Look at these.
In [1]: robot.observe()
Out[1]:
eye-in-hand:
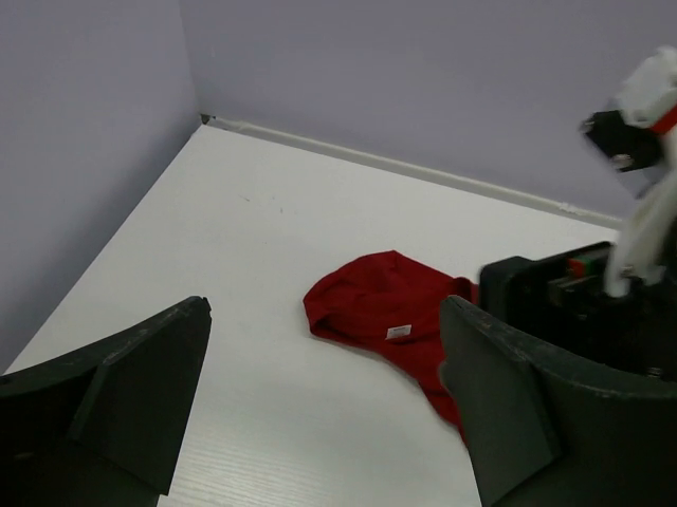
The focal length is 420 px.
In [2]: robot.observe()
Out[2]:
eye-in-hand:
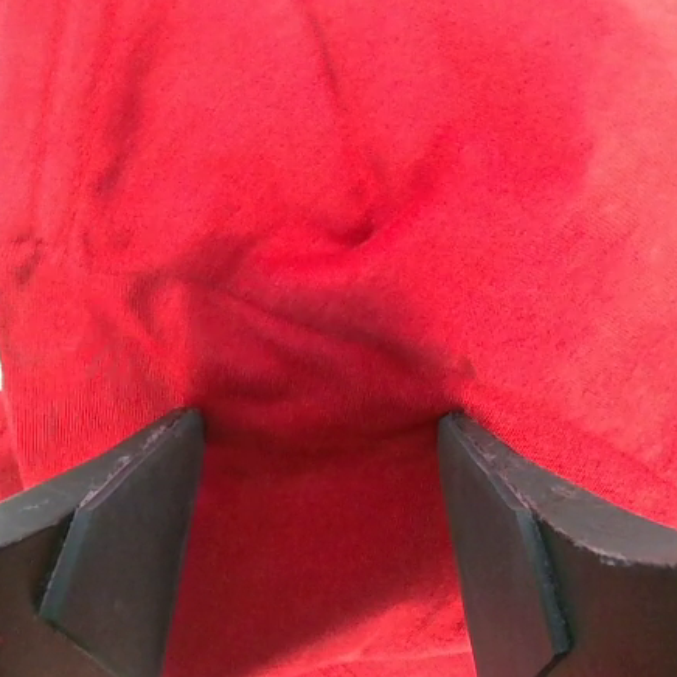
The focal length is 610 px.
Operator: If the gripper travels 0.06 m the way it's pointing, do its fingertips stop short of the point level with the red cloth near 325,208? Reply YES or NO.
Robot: NO
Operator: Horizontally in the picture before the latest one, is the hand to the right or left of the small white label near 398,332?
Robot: left
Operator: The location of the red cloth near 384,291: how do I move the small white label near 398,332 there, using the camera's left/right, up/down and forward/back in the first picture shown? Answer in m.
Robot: left by 0.010 m, up by 0.040 m and forward by 0.046 m
